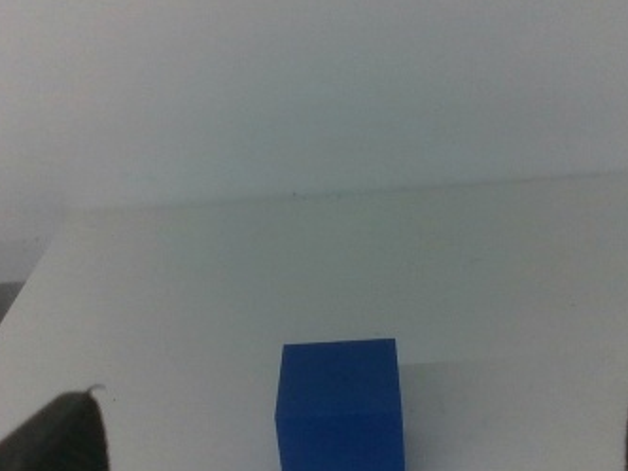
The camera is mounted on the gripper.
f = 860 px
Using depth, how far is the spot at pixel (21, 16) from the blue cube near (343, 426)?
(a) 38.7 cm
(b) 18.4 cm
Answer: (a)
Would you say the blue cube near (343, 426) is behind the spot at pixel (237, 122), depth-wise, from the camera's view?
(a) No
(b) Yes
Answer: (a)
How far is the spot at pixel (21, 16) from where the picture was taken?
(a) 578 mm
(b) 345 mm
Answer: (a)
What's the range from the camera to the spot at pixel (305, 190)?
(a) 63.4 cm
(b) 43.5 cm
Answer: (a)
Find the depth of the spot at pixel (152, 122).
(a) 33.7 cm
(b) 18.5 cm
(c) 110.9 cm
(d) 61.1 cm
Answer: (d)
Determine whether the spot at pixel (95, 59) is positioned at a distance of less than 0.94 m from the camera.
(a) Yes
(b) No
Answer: (a)
